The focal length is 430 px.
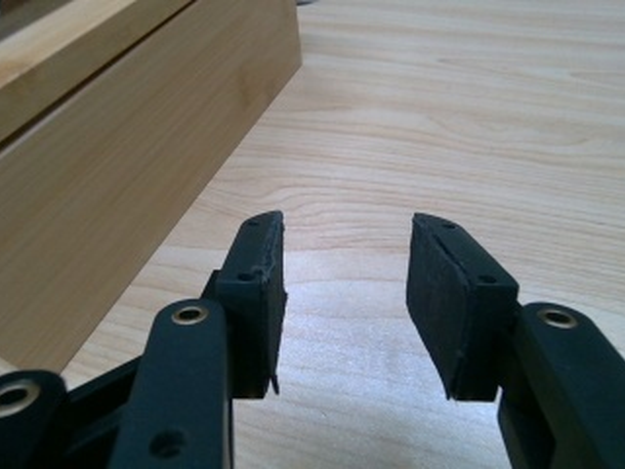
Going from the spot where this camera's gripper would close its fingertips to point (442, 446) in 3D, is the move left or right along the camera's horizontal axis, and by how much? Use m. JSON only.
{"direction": "right", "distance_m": 0.030}

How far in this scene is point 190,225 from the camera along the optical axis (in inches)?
7.61

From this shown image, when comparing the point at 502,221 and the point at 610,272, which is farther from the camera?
the point at 502,221

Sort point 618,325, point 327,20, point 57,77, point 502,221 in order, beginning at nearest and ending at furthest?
point 57,77 < point 618,325 < point 502,221 < point 327,20

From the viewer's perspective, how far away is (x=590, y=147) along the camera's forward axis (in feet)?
0.66

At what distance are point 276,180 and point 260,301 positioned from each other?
5.46 inches

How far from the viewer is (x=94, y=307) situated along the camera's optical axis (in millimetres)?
160

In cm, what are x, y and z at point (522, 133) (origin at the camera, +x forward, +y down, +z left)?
(21.3, -5.1, -10.6)

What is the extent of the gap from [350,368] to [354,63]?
0.667 ft

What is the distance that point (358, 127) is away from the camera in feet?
0.75

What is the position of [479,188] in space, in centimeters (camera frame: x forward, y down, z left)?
(19.2, -2.1, -7.5)

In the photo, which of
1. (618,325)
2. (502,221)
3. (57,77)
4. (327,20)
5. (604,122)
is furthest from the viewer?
(327,20)

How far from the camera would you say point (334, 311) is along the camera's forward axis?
0.16 m

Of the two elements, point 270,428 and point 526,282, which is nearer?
point 270,428

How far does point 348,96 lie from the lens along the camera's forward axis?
0.25 m

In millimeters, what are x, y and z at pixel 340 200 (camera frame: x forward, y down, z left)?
(195, -16, -13)

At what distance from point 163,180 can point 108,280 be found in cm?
4.6

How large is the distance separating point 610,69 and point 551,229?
137 mm

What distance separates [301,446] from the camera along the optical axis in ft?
0.42

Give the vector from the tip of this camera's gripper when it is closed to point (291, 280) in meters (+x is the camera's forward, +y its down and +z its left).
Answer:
(0.057, 0.012, 0.017)

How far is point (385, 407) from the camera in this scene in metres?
0.14

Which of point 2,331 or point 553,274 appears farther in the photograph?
point 553,274

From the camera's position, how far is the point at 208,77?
19.2 cm

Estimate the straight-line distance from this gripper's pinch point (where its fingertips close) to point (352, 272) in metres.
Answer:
0.06

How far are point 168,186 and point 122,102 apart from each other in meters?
0.04

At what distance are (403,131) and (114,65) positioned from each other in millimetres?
140

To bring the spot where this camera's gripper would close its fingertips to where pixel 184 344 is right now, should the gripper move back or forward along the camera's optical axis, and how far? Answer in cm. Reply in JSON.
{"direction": "back", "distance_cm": 4.9}
